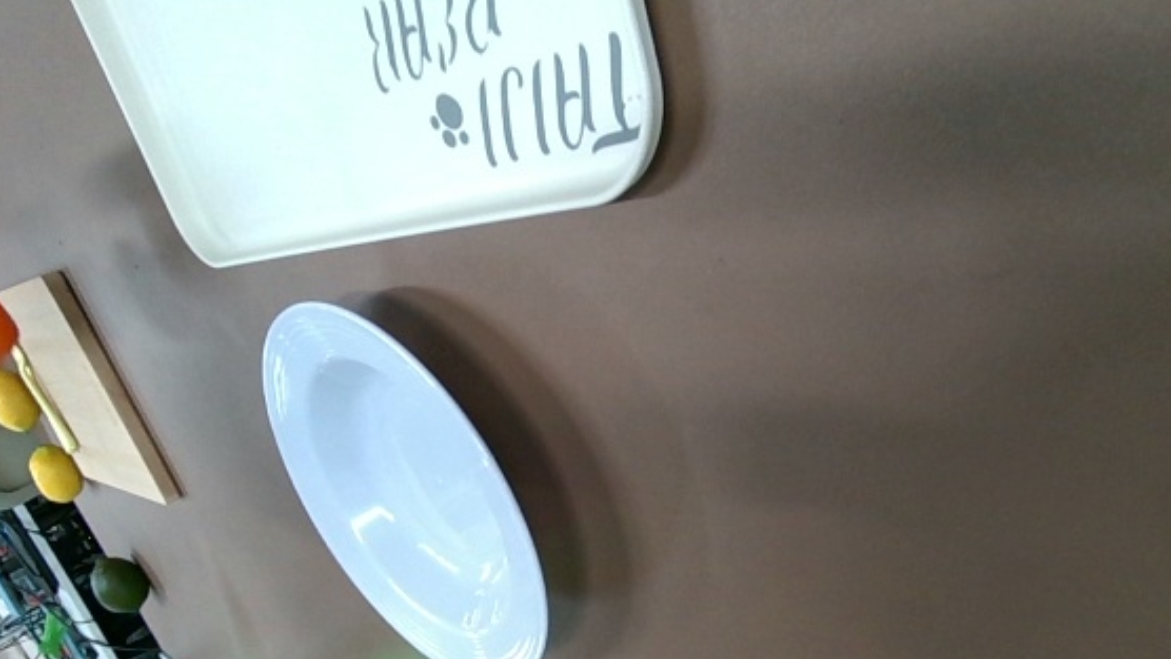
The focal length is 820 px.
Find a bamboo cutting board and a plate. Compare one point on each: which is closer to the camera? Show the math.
Bamboo cutting board: pixel (121, 457), depth ≈ 84.9 cm
Plate: pixel (407, 497), depth ≈ 45.5 cm
Compare the depths: 45.5 < 84.9
Answer: plate
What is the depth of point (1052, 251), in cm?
19.1
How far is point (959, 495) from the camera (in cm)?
23.7
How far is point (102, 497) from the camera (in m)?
1.11
